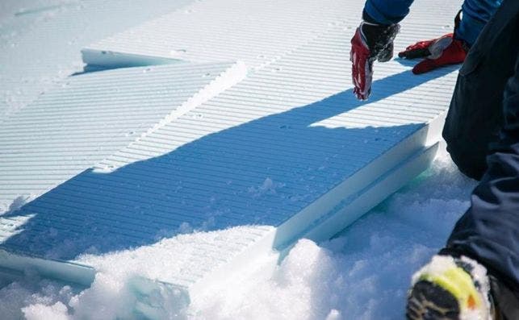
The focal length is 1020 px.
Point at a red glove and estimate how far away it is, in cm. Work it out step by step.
Position in the image: (370, 52)
Edge pixels: (355, 94), (379, 25)
Size in pixels = √((379 − 355)² + (94 − 25)²) = 73 px
Real size ≈ 20.6 cm
Distance from the camera = focal length × real size ÷ size in pixels = 1020 × 20.6 ÷ 73 = 287.8 cm
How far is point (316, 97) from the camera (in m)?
3.04
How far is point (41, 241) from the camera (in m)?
2.63
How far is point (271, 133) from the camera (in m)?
2.89
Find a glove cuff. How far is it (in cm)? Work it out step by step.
Position in the image: (378, 36)
Edge pixels: (361, 35), (394, 37)
Size in pixels = √((394 − 361)² + (37 − 35)²) = 33 px
Real size ≈ 9.2 cm
Distance from the camera = focal length × real size ÷ size in pixels = 1020 × 9.2 ÷ 33 = 284.4 cm
